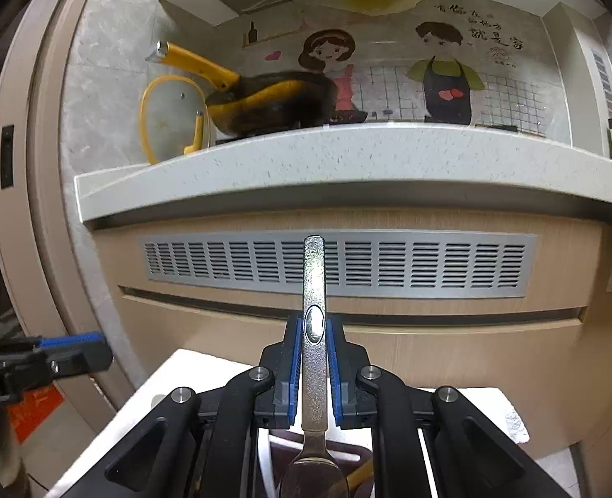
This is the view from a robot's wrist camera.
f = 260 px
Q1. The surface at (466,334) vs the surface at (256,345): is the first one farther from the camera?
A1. no

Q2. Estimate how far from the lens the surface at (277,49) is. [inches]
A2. 28.0 inches

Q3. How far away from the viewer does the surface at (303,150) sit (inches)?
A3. 9.3 inches

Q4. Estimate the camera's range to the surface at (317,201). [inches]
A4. 10.9 inches

